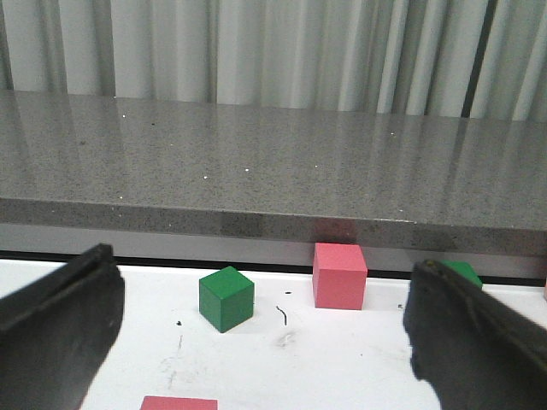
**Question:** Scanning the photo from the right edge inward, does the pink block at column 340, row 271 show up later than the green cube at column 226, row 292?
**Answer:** No

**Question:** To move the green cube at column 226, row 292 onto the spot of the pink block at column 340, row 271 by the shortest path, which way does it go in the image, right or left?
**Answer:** Right

